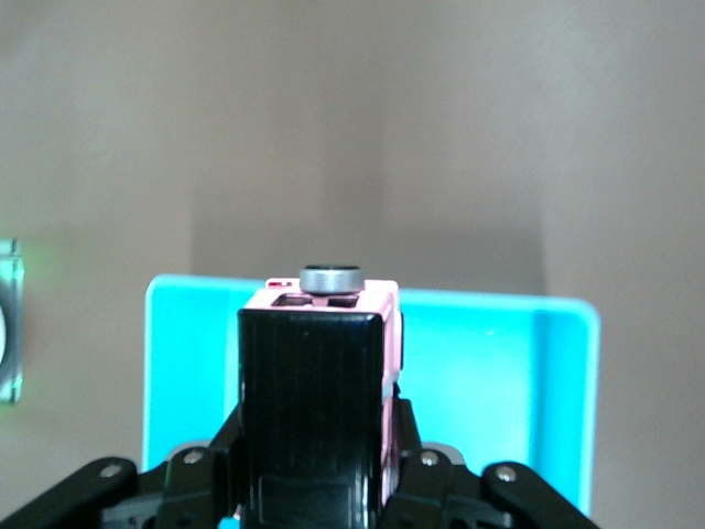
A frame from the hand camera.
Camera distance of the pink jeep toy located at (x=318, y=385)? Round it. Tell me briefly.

12 cm.

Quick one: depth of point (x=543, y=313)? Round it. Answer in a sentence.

That's 34 cm.

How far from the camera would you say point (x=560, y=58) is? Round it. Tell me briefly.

Looks like 34 cm.

